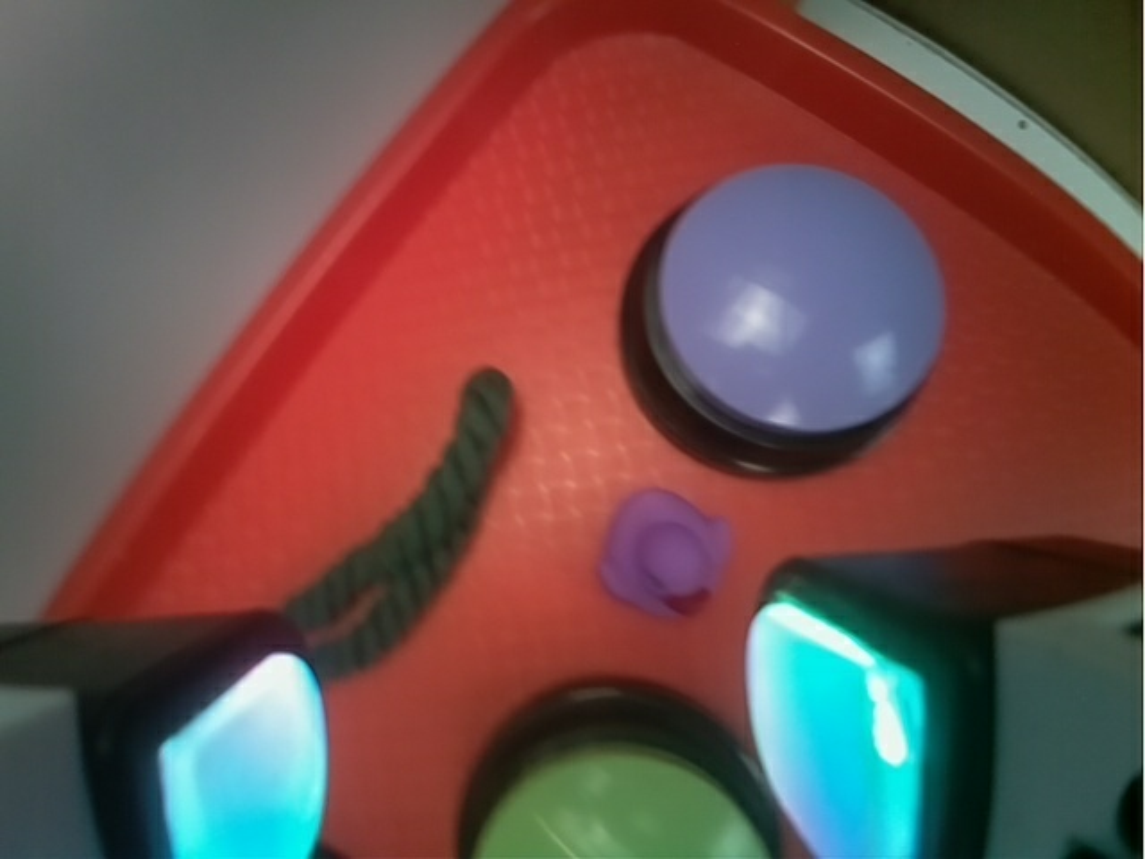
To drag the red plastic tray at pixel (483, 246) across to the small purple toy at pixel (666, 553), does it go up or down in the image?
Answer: Down.
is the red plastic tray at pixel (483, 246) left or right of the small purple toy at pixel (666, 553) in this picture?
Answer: Left.
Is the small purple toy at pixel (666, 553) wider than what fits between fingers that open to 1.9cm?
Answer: Yes.
